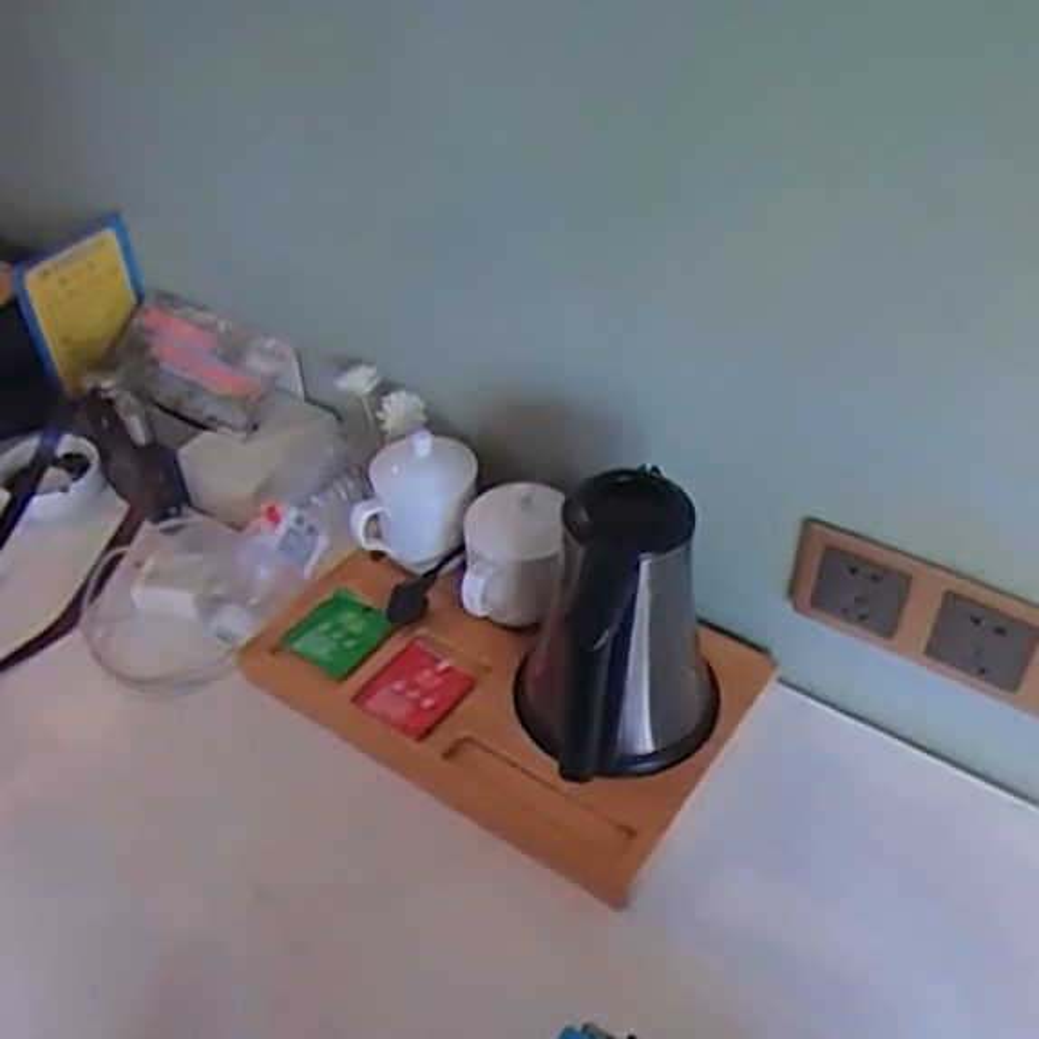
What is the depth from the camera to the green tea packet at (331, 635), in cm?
88.4
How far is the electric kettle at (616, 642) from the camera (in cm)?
77.1
